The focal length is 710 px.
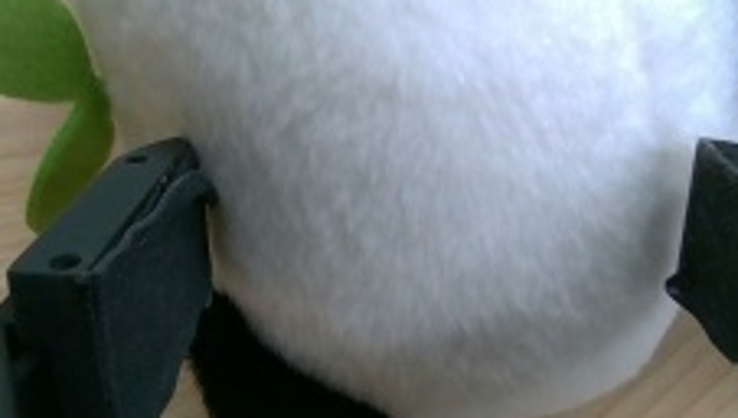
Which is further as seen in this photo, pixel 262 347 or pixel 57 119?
pixel 57 119

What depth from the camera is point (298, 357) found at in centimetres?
12.5

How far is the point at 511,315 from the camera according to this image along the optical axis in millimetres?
116

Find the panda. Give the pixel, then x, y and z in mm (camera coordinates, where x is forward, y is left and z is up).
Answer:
(452, 27), at (105, -12, 27)

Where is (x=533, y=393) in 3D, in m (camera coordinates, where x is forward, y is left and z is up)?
(0.122, -0.028, -0.031)

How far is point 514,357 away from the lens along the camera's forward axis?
0.388ft

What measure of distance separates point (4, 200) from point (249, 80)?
0.282ft

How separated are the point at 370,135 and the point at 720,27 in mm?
63

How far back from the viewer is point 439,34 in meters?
0.105

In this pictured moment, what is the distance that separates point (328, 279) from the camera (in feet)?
0.380

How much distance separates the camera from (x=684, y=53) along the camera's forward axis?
0.372 feet

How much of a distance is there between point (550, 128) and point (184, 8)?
0.059m

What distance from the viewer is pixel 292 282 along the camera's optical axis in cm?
11.7

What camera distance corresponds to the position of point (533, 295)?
0.371 feet

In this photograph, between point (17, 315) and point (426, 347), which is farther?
point (426, 347)

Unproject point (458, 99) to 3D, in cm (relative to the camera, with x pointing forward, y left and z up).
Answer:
(10.5, -1.3, 1.6)
